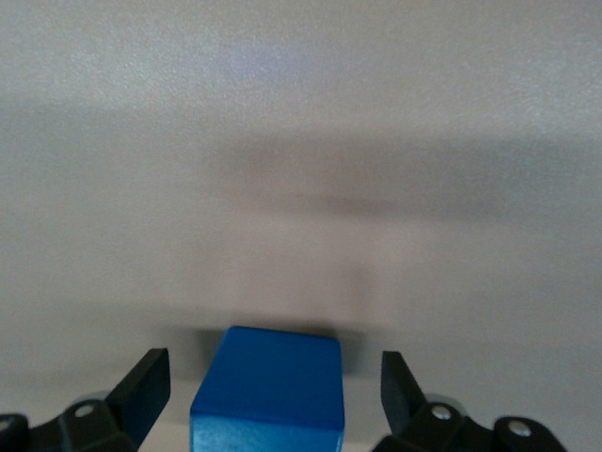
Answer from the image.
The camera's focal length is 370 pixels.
- range to the blue block from gripper tips: 0.038 meters.
